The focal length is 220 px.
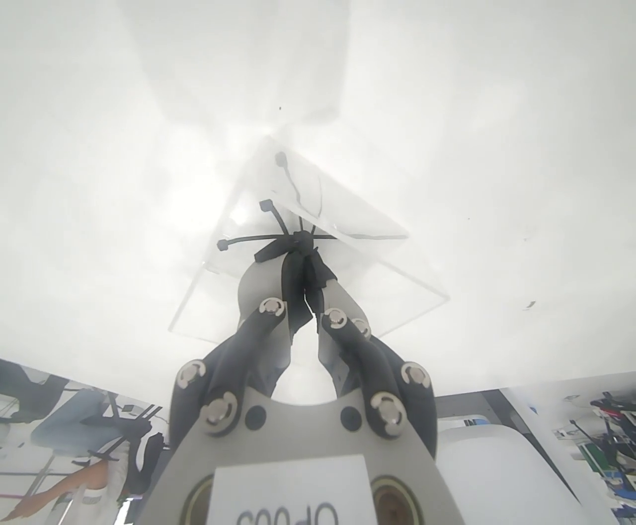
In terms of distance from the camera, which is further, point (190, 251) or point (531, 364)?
point (531, 364)

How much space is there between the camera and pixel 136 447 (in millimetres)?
1825

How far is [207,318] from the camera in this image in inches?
7.26

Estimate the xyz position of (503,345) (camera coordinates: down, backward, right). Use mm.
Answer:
(81, -211, 188)

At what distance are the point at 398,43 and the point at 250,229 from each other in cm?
9.6

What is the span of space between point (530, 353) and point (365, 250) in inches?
9.14

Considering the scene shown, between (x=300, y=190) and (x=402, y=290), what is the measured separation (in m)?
0.103

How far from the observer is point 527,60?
0.075 m

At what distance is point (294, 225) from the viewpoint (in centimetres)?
12.0

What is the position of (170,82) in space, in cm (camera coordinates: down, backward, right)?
(-6.4, -8.0, -4.9)

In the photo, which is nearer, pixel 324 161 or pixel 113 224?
pixel 324 161

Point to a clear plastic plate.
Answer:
[358, 224]

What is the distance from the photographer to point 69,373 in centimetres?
25.6

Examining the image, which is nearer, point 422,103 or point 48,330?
point 422,103

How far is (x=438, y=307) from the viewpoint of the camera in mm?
172

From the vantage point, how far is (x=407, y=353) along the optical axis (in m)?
0.223

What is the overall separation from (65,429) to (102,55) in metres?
2.750

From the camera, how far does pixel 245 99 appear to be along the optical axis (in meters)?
0.083
